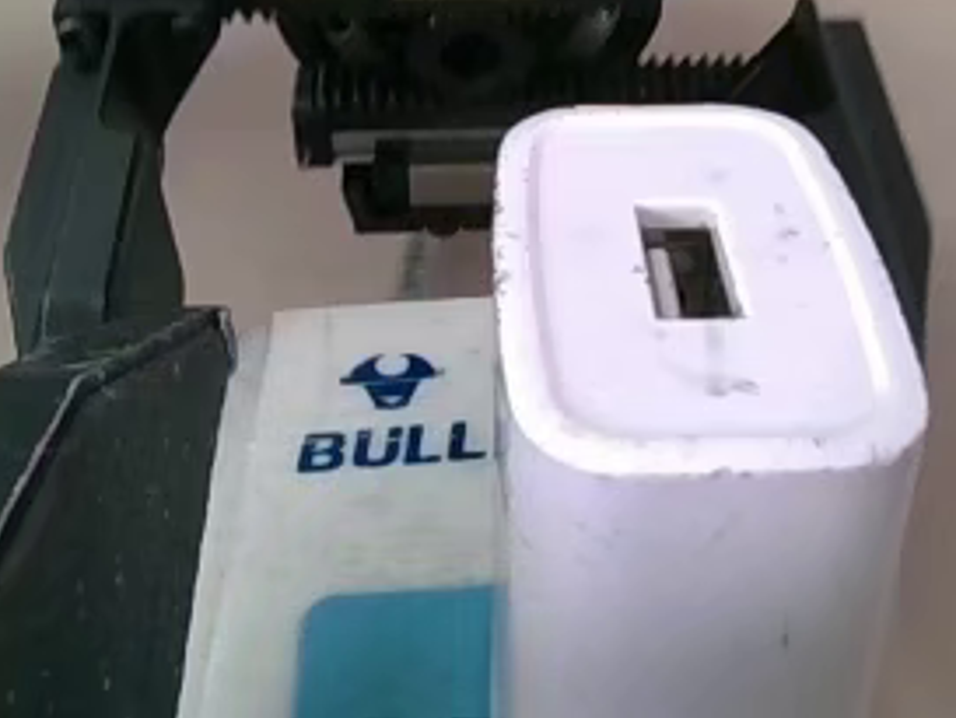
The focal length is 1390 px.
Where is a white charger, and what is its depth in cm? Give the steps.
Pixel: (716, 404)
Endpoints: (507, 543), (899, 540)
Size in the image = √((899 - 507)² + (543 - 540)²) = 392 px
Physical size ≈ 2.3 cm
Depth = focal length · physical size / size in the image = 1390 · 2.3 / 392 = 8.2 cm
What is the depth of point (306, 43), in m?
0.182
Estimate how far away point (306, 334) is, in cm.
15.8
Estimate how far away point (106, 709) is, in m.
0.076
